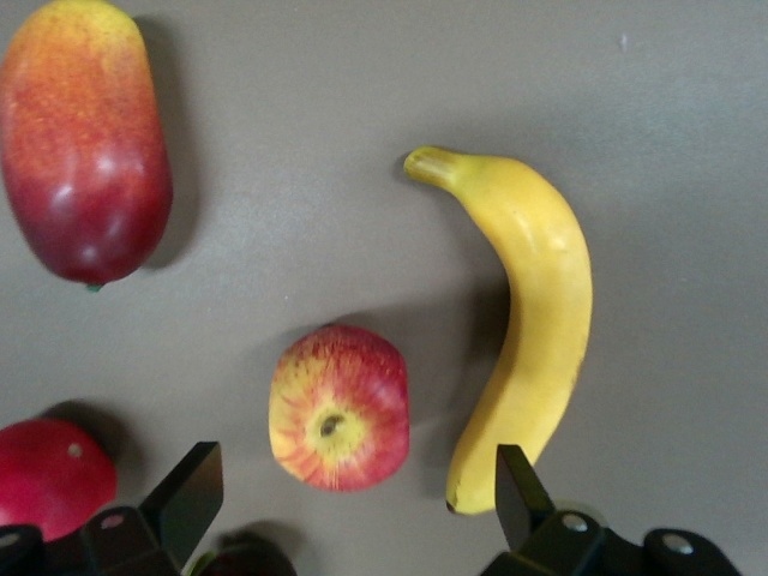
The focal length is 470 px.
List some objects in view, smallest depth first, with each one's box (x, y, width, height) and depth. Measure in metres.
- red yellow apple: [0, 0, 172, 284]; 0.186 m
- red yellow apple: [269, 325, 140, 166]; 0.200 m
- yellow banana: [404, 146, 189, 368]; 0.206 m
- red yellow apple: [0, 418, 116, 122]; 0.220 m

